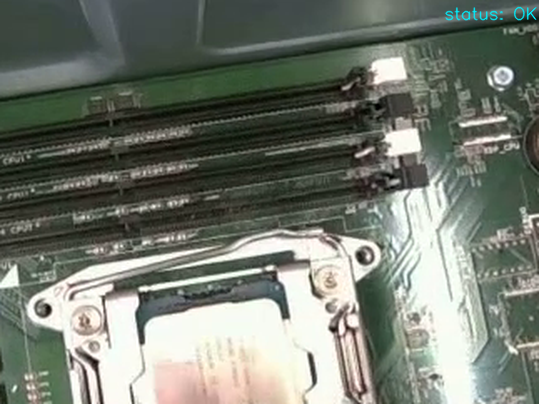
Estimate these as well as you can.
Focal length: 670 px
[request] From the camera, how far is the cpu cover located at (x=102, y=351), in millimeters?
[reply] approx. 183 mm
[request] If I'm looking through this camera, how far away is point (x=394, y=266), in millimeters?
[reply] approx. 200 mm
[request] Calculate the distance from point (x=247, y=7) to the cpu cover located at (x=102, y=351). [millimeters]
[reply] approx. 101 mm
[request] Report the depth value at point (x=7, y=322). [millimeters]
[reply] approx. 184 mm
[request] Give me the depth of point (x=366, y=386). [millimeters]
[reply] approx. 190 mm
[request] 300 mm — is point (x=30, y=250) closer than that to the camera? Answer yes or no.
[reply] yes
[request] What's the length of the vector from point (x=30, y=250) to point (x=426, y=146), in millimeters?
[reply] approx. 122 mm
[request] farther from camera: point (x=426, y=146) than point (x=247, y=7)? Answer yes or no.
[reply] yes
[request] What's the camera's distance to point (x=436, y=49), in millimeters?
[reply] approx. 209 mm
